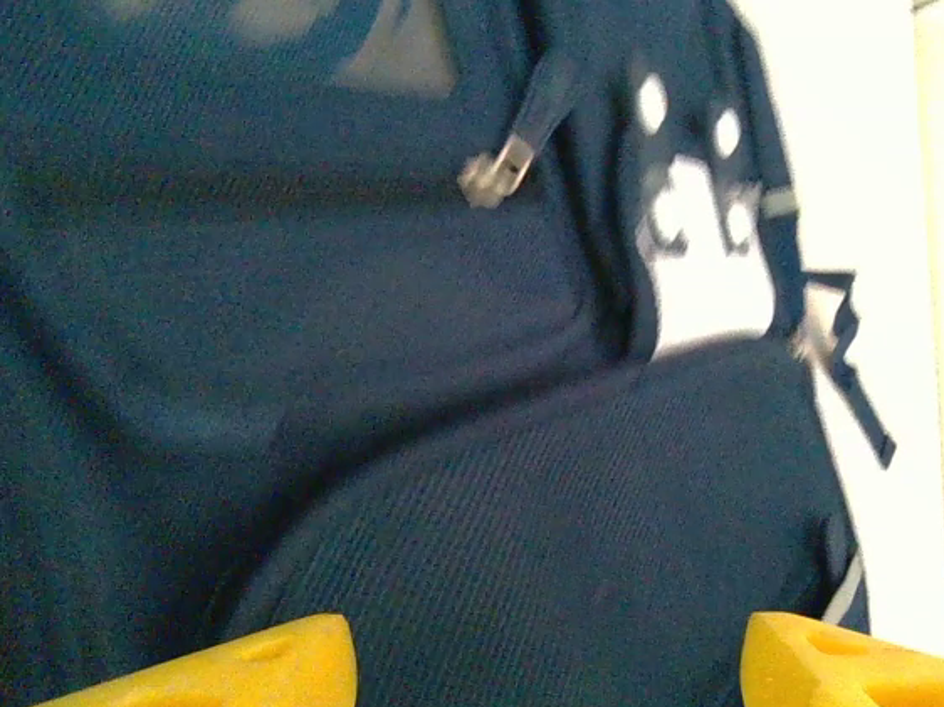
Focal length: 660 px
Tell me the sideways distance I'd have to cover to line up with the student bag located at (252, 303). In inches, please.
Left: 2.2in.
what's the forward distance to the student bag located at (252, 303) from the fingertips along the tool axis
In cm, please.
4.8cm.
